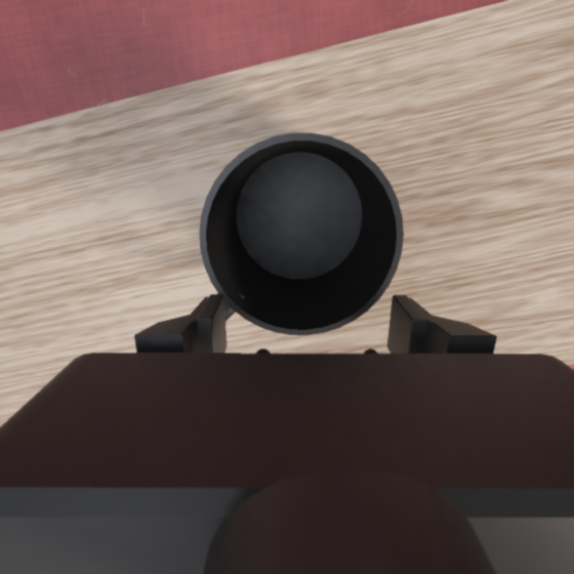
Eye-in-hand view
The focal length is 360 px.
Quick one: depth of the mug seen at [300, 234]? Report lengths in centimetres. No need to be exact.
25
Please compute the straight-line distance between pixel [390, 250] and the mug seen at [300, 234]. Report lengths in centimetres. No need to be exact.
9
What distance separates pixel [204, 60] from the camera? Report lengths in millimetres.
224
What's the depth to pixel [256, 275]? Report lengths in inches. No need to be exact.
9
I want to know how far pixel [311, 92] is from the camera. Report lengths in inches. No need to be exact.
9
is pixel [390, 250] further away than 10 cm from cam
yes
